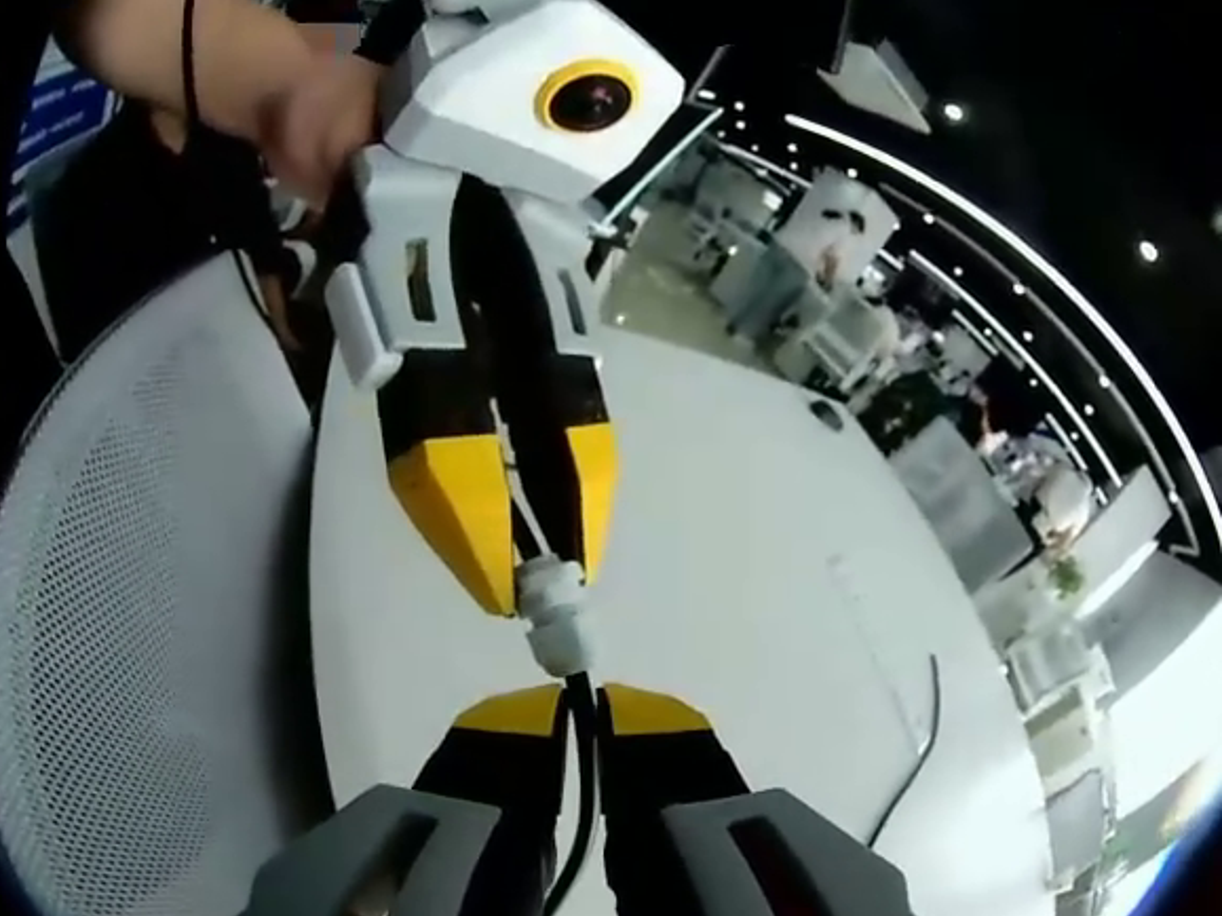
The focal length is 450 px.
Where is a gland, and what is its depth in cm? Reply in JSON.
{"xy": [554, 608], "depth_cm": 10.9}
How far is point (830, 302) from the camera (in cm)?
261.2
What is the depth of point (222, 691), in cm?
17.1
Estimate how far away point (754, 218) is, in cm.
411.5
